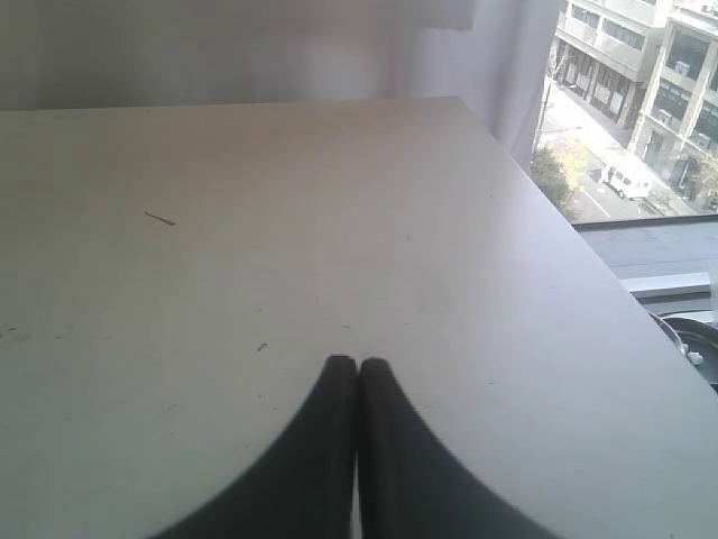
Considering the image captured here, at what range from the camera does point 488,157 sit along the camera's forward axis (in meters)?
0.55

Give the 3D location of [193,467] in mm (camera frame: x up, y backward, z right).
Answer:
(-109, -270, -80)

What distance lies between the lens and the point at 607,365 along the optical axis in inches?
12.86

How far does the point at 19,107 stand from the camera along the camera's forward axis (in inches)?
26.64

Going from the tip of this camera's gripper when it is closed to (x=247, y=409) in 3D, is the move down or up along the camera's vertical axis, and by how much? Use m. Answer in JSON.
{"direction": "down", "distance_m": 0.058}

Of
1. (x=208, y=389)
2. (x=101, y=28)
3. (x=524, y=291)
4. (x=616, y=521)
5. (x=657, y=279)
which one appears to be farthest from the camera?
(x=657, y=279)

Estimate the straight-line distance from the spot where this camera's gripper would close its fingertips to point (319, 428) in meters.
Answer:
0.04

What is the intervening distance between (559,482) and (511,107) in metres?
0.62

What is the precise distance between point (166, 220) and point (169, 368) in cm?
17.0

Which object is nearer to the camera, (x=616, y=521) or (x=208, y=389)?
(x=616, y=521)

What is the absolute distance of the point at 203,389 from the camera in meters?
0.31

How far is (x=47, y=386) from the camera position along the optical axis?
31.3cm

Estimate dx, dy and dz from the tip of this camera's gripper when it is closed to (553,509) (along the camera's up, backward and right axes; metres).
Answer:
(-0.089, -0.133, 0.089)

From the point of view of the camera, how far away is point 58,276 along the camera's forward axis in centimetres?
39.6

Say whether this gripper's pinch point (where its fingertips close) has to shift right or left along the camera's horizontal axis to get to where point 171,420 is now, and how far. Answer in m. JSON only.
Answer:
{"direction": "left", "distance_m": 0.098}

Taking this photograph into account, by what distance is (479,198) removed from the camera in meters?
0.49

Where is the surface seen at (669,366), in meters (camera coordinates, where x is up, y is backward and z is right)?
(-0.072, -0.326, 0.182)

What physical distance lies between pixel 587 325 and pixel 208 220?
0.978 ft

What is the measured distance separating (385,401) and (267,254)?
333mm

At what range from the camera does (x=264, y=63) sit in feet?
2.29

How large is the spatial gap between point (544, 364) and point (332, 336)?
12.8 cm

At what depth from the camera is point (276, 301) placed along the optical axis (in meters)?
0.37

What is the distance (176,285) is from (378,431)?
0.33 metres

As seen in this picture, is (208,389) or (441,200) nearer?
(208,389)

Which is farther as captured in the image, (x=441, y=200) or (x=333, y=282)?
(x=441, y=200)

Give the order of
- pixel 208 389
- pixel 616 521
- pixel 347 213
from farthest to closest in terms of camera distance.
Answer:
1. pixel 347 213
2. pixel 208 389
3. pixel 616 521

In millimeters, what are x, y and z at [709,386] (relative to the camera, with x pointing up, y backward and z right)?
(-81, -313, 197)
